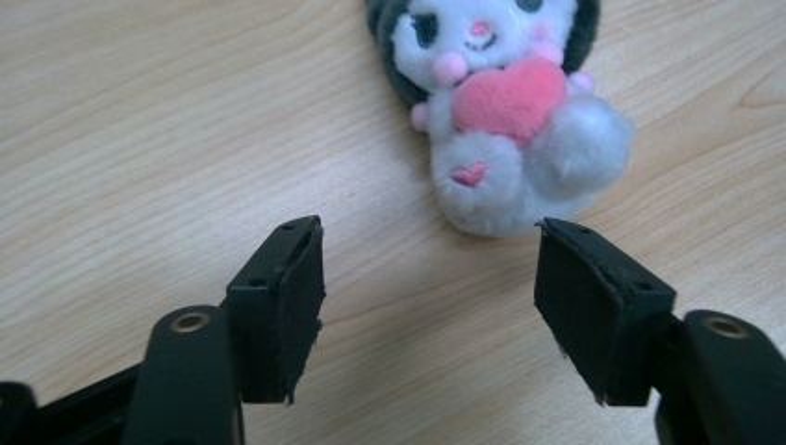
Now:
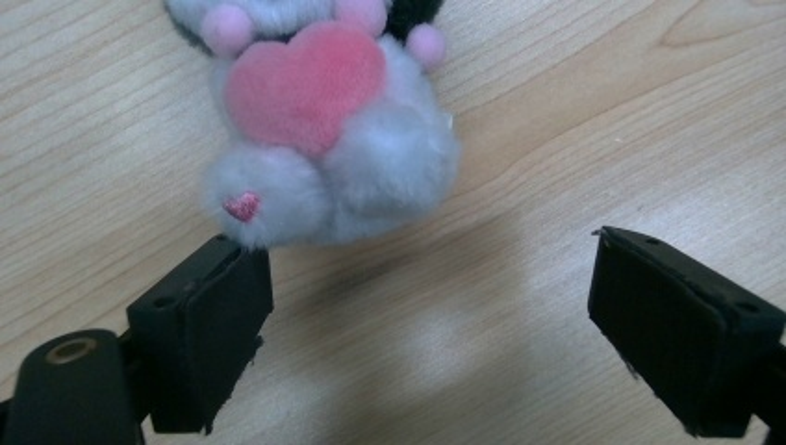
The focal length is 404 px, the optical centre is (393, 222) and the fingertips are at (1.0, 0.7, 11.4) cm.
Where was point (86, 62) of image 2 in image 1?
[295, 116]
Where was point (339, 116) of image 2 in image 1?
[546, 110]
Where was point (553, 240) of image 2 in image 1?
[680, 255]
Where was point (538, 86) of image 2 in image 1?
[645, 134]
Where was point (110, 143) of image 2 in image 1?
[307, 171]
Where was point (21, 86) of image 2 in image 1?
[247, 130]
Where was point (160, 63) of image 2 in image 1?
[350, 117]
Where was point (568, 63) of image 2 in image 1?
[667, 119]
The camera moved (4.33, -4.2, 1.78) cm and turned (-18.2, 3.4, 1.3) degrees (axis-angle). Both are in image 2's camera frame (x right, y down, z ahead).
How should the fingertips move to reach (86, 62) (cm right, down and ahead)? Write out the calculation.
In image 1: (295, 116)
Lens distortion: small
Without the rotation = (295, 116) rotated by (18.2, -3.4, -1.3) degrees = (247, -40)
Parallax in x = 247 − 86 = 161 px
Pixels from centre = 247 − 393 = -146 px
Depth = (focal length × move right − pixels from centre × move ahead) / parallax = (404 × 4.33 − (-146) × 1.78) / 161 = (1749.32 − (-259.88)) / 161 = 2009.2 / 161 = 12.5 cm
Right of the camera = (x − centre x) × depth / focal length = (86 − 393) × 12.5 / 404 = -9.5 cm
Down from the camera = (y − centre y) × depth / focal length = (62 − 222) × 12.5 / 404 = -5.0 cm
Offset = (right, down, depth) − fingertips = (-9.5, -5.0, 12.5) − (1.0, 0.7, 11.4) = (-10.5, -5.7, 1.1) cm
Between the fingers? no
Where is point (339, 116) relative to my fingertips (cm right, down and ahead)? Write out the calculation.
In image 1: (546, 110)
Lens distortion: small
Without the rotation = (546, 110) rotated by (18.2, -3.4, -1.3) degrees = (536, -47)
Parallax in x = 536 − 339 = 197 px
Pixels from centre = 536 − 393 = 143 px
Depth = (focal length × move right − pixels from centre × move ahead) / parallax = (404 × 4.33 − 143 × 1.78) / 197 = (1749.32 − 254.54) / 197 = 1494.78 / 197 = 7.6 cm
Right of the camera = (x − centre x) × depth / focal length = (339 − 393) × 7.6 / 404 = -1.0 cm
Down from the camera = (y − centre y) × depth / focal length = (116 − 222) × 7.6 / 404 = -2.0 cm
Offset = (right, down, depth) − fingertips = (-1.0, -2.0, 7.6) − (1.0, 0.7, 11.4) = (-2.0, -2.7, -3.8) cm
Between the fingers? no
